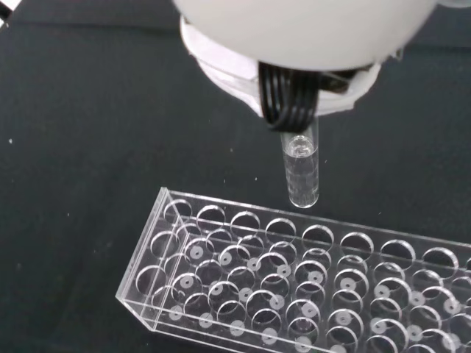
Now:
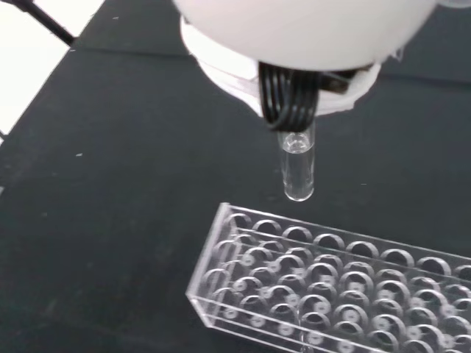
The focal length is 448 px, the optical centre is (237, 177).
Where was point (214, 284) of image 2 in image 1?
[152, 283]
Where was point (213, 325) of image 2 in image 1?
[155, 329]
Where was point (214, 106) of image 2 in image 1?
[161, 81]
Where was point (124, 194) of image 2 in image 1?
[58, 184]
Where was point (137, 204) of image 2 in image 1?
[73, 195]
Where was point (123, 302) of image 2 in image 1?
[55, 307]
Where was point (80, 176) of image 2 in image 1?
[9, 166]
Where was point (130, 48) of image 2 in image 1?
[69, 20]
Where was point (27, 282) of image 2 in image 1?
out of view
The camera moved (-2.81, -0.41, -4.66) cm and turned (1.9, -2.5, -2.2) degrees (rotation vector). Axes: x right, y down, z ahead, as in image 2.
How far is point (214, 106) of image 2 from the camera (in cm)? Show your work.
Match in image 1: (161, 81)
Lens distortion: small
Corrected for the turn = (161, 81) rotated by (-1.9, 2.5, 2.2) degrees = (185, 95)
Shift in x = 185 − 214 = -29 px
Pixels from centre = 185 − 237 = -52 px
Depth = (focal length × move right − pixels from centre × move ahead) / shift = (448 × (-2.81) − (-52) × (-4.66)) / (-29) = (-1258.88 − 242.32) / (-29) = -1501.2 / (-29) = 51.8 cm
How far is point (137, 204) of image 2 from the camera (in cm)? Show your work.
Match in image 1: (73, 195)
Lens distortion: small
Corrected for the turn = (73, 195) rotated by (-1.9, 2.5, 2.2) degrees = (94, 204)
Shift in x = 94 − 137 = -43 px
Pixels from centre = 94 − 237 = -143 px
Depth = (focal length × move right − pixels from centre × move ahead) / shift = (448 × (-2.81) − (-143) × (-4.66)) / (-43) = (-1258.88 − 666.38) / (-43) = -1925.26 / (-43) = 44.8 cm
